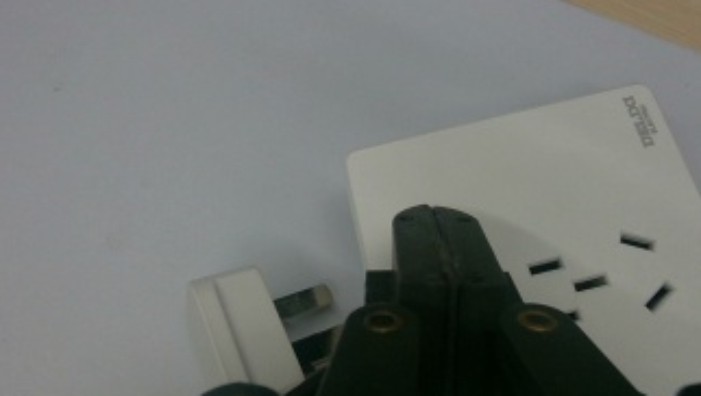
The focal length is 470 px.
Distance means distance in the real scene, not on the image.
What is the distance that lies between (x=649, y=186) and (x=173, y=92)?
0.151 meters

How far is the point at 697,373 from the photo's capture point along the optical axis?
0.094m

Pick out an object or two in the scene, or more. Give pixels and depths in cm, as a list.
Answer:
- white plug (244, 323): 10.4 cm
- strip (538, 188): 11.4 cm

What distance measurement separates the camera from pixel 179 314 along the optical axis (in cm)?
14.2

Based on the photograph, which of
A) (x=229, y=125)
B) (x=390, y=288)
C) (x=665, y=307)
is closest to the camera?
(x=390, y=288)

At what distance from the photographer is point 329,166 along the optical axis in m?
0.152

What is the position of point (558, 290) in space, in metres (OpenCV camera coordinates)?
(0.048, 0.021, 0.104)

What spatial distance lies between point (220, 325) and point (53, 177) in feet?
0.327

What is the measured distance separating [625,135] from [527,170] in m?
0.027

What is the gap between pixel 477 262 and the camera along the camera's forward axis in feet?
0.249

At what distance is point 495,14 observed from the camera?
0.164 meters

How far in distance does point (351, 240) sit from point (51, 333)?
0.094 metres

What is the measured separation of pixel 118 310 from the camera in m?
0.145

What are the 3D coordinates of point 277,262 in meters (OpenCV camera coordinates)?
(-0.022, 0.020, 0.144)

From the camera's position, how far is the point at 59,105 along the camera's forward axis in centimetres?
17.5

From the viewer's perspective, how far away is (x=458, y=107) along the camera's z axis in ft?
0.505

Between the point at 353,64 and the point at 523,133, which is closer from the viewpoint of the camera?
the point at 523,133

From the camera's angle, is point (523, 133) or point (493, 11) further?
point (493, 11)
